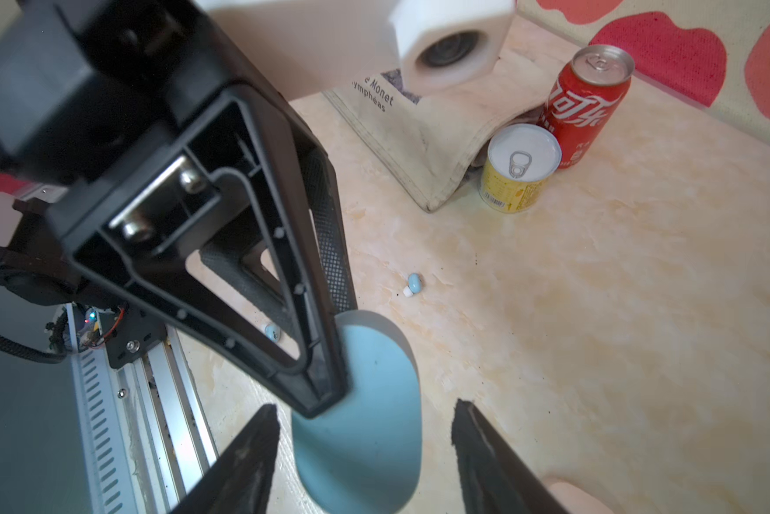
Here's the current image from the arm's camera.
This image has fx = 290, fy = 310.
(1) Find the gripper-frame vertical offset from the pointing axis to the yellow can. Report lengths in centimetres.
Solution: up: 3.6
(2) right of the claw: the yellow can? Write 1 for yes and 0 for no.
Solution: 1
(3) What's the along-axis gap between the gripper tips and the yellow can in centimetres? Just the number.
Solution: 27.5
